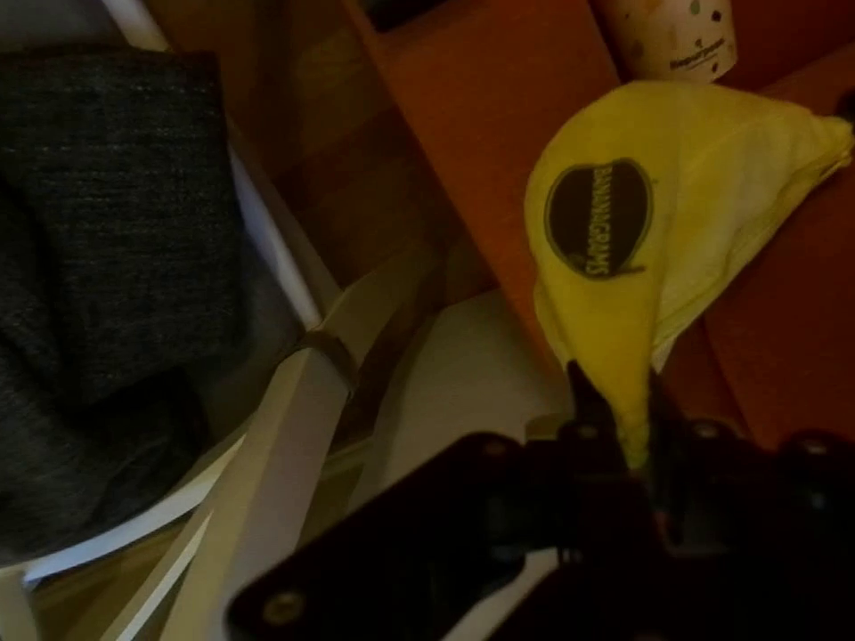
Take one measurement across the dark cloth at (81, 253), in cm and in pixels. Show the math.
True span ≈ 33.8 cm
Opposite edges: (81, 52), (81, 539)
Span in the image = 539 - 52 = 487 px
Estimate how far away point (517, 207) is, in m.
0.279
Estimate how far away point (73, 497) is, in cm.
43.9
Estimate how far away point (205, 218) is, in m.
0.438
